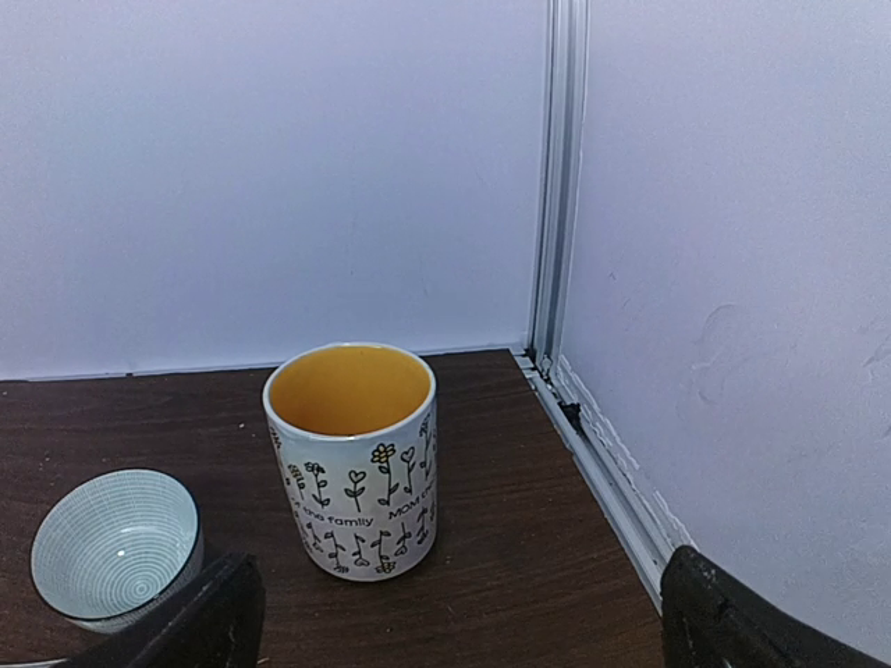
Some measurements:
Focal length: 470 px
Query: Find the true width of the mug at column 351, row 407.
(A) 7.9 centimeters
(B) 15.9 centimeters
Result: (A) 7.9 centimeters
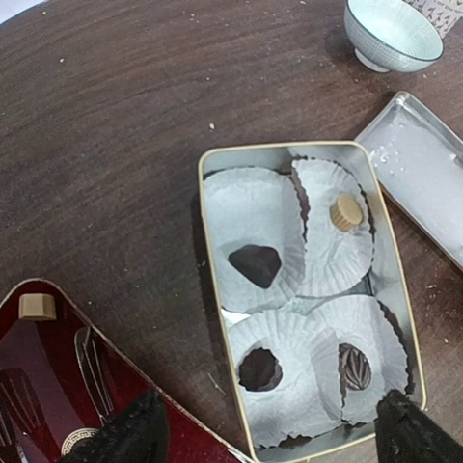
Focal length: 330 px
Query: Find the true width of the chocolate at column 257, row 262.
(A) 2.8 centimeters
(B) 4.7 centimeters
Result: (A) 2.8 centimeters
